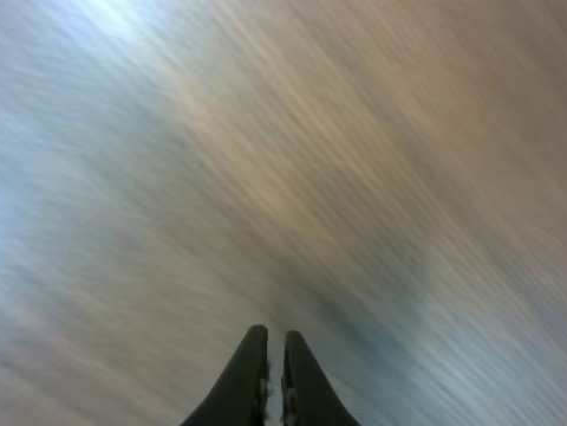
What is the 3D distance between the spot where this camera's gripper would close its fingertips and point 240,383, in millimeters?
30

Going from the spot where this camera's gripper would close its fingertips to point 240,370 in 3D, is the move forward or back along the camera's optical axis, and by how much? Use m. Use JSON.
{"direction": "back", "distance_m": 0.025}

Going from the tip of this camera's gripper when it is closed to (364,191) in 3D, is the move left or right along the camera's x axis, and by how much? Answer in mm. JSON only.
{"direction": "right", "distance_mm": 29}

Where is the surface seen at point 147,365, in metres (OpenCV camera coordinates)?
(-0.046, 0.051, 0.127)

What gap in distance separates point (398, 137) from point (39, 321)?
0.13m

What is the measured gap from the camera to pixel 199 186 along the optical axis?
0.12 m

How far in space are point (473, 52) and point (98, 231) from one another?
13.2 cm

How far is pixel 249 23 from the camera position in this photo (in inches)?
4.40

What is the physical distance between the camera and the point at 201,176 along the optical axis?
4.64 inches

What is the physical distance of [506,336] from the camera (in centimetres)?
14.8

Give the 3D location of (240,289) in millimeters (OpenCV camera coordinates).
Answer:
(-14, 25, 127)

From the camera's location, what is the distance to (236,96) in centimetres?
11.5

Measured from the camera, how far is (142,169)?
115 millimetres

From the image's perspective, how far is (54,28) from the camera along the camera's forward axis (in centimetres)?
10.4

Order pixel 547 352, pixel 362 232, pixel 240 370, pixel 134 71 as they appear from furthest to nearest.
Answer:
pixel 547 352 > pixel 362 232 > pixel 134 71 > pixel 240 370

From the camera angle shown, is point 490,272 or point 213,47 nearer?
point 213,47

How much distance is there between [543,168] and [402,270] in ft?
0.21

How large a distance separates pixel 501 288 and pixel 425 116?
0.234ft

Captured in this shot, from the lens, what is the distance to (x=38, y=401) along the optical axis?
12.3 centimetres

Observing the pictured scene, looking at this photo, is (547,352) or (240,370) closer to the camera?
(240,370)

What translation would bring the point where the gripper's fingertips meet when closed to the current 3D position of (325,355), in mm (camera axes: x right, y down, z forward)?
(17, 17, 42)

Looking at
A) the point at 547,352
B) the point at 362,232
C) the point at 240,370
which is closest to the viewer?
the point at 240,370

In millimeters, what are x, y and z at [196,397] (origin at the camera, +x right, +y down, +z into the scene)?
(-30, 64, 132)

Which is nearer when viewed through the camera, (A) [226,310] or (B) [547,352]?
(A) [226,310]

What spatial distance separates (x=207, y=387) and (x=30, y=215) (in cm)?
8.0

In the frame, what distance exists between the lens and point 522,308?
0.15 meters

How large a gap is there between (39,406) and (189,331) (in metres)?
0.06
